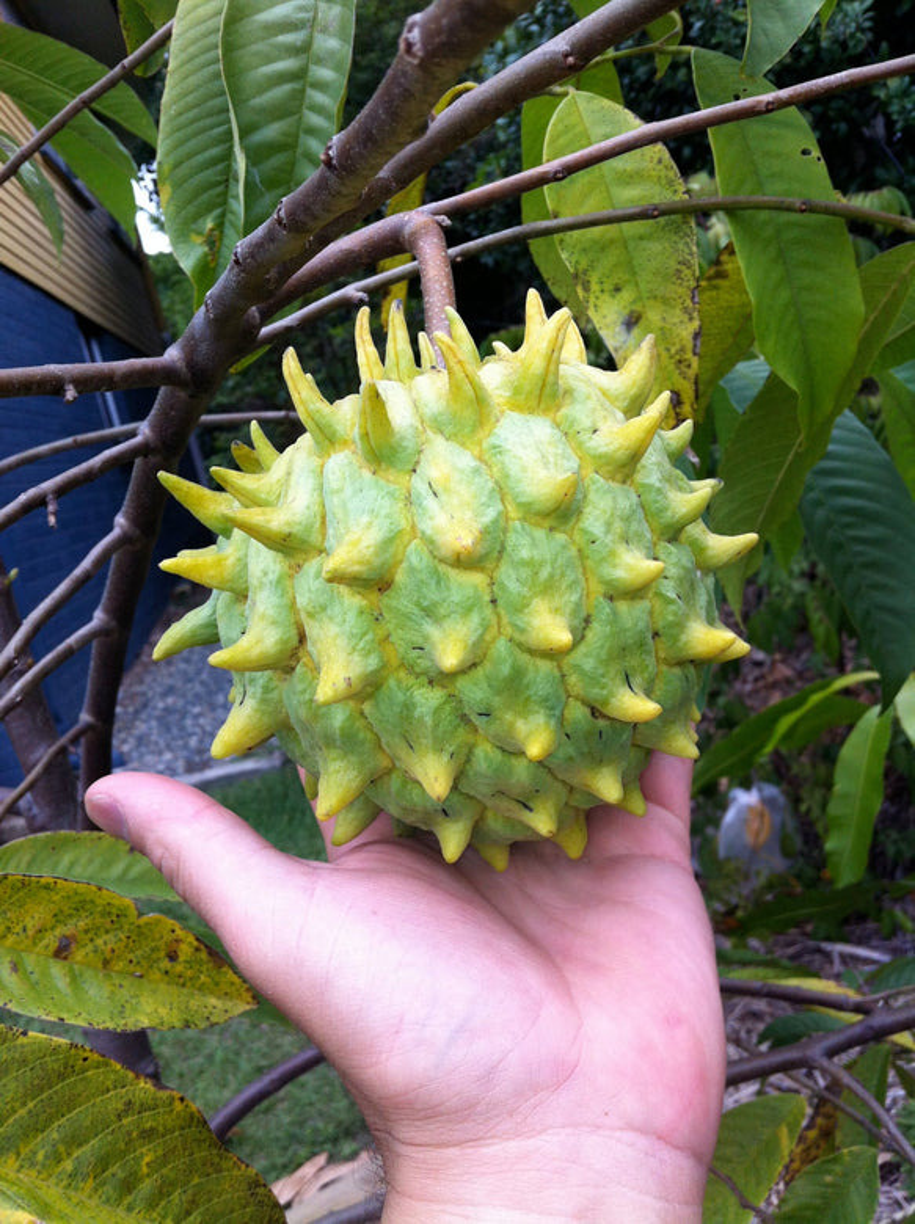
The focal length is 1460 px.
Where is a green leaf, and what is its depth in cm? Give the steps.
Location: (787, 242)
Edge pixels: (733, 60), (831, 418)
Size in the image = √((831 - 733)² + (418 - 60)²) = 371 px
True size ≈ 10.2 cm
Depth = focal length × true size / size in the image = 1460 × 10.2 / 371 = 40.1 cm
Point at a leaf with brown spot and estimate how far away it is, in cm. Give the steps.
Location: (630, 251)
Edge pixels: (579, 91), (686, 415)
Size in the image = √((686 - 579)² + (415 - 91)²) = 341 px
True size ≈ 9.8 cm
Depth = focal length × true size / size in the image = 1460 × 9.8 / 341 = 42.0 cm
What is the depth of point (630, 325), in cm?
41.9
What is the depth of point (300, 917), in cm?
34.5
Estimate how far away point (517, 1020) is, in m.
0.349
